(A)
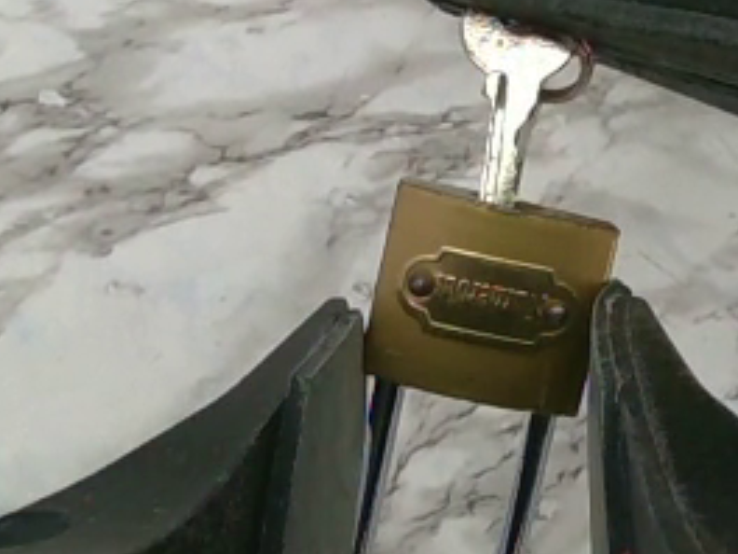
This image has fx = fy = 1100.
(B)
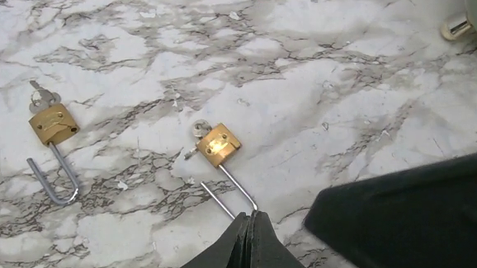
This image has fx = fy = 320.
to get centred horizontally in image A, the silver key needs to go left.
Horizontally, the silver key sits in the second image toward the left.
